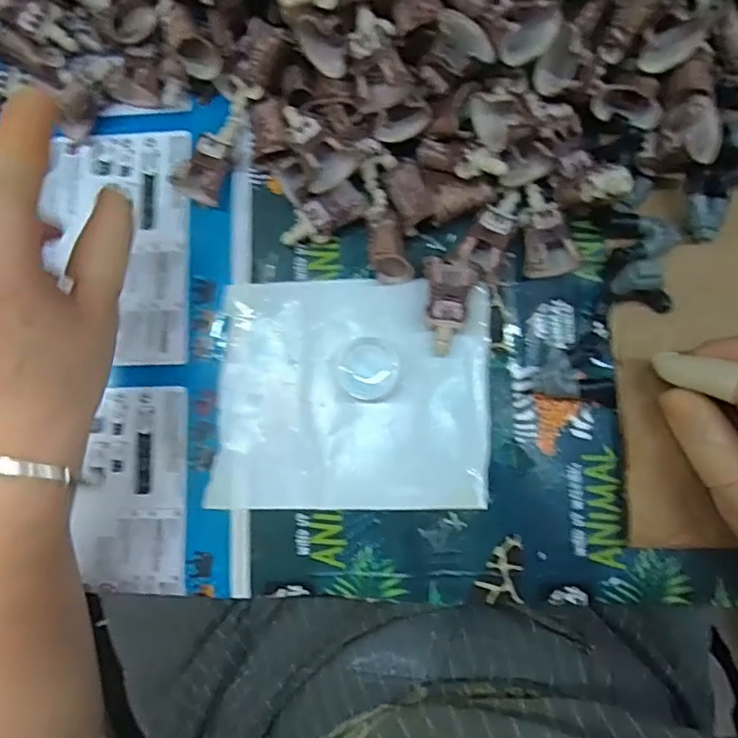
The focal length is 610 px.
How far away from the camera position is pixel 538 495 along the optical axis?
0.312 metres

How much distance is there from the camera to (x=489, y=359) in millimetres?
319

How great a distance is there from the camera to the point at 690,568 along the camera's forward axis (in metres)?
0.303

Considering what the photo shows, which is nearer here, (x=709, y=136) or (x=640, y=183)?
(x=709, y=136)

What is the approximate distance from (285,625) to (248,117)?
31.5 cm

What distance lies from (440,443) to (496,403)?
3.6 cm

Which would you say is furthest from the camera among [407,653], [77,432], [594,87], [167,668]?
[167,668]

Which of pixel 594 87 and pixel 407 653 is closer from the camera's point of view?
pixel 594 87

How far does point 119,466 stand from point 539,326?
23.8 centimetres

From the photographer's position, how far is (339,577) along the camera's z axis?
316 millimetres

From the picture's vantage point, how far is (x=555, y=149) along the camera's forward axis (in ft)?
1.026

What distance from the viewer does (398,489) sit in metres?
0.314

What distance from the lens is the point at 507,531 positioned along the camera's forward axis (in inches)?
12.20

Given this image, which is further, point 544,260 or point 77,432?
point 544,260

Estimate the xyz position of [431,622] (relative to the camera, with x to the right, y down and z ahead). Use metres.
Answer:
(0.038, 0.153, 0.366)

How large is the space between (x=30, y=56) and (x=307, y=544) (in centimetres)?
30.9

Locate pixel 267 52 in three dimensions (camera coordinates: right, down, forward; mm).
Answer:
(-51, -160, 308)

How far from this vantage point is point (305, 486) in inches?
12.52

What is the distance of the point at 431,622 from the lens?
366 mm

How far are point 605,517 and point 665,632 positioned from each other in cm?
17.2

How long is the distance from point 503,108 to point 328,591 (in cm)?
26.1

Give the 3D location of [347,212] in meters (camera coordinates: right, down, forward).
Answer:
(-0.011, -0.082, 0.320)

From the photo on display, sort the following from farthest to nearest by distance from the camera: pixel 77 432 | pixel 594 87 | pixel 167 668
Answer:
1. pixel 167 668
2. pixel 594 87
3. pixel 77 432
